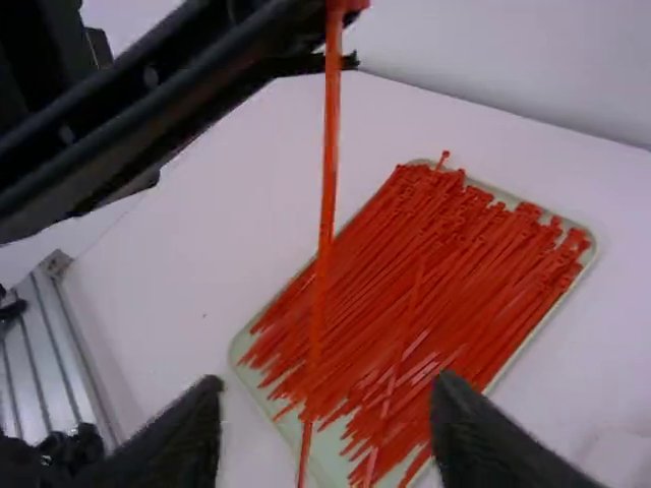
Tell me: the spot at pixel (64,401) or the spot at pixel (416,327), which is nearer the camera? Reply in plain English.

Of the spot at pixel (64,401) and the spot at pixel (416,327), the one in front from the camera's view is the spot at pixel (416,327).

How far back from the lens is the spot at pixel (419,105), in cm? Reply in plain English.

The depth at the spot at pixel (419,105) is 62.8 centimeters.

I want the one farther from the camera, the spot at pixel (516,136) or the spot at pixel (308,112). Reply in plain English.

Ranking the spot at pixel (516,136) and the spot at pixel (308,112) by depth, the farther comes out as the spot at pixel (308,112).

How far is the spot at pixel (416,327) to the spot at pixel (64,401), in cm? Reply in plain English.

The segment joining the spot at pixel (416,327) and the spot at pixel (64,401) has a length of 46.4 centimeters.

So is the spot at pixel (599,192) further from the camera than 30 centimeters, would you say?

yes

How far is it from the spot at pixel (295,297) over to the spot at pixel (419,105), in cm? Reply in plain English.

Going straight from the spot at pixel (295,297) to the spot at pixel (419,105) covers 36.4 centimeters.

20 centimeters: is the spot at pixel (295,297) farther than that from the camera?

yes

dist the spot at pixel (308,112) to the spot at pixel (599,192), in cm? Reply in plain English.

The distance of the spot at pixel (308,112) from the spot at pixel (599,192) is about 47.8 centimeters.

